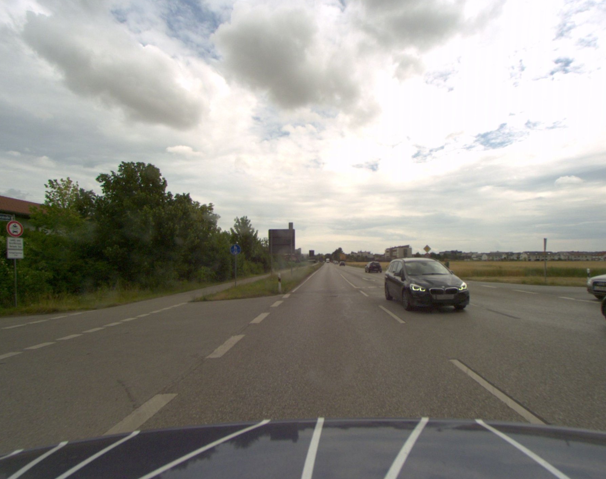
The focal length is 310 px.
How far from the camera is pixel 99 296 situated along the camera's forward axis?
15.1 m

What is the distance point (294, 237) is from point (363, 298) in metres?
17.9

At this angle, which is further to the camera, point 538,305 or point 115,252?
point 115,252

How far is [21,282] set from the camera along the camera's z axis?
12283 millimetres

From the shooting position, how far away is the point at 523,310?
8986 millimetres

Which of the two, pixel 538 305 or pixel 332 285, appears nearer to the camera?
pixel 538 305

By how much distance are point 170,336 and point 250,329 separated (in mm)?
1850

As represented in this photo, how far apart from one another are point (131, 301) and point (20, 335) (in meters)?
6.47

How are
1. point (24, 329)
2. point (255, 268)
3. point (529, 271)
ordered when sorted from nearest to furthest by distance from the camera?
point (24, 329) < point (529, 271) < point (255, 268)

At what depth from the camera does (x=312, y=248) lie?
74065 mm

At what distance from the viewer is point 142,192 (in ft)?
66.4

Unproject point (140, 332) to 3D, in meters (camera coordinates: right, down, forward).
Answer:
(-4.09, 2.39, 7.91)

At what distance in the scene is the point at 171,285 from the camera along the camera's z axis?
66.9 feet

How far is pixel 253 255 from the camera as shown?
145 ft

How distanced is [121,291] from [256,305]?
10235mm

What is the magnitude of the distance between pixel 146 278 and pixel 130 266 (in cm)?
131

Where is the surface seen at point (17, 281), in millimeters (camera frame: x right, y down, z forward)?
(-10690, 1640, 12188)

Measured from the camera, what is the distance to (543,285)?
17.0 m

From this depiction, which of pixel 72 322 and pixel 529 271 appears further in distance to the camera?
pixel 529 271

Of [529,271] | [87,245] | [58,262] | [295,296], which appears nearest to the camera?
[295,296]

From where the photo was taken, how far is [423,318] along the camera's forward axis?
840 cm

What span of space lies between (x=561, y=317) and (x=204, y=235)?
26.2m

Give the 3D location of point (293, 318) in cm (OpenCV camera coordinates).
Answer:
(-27, 240, 923)
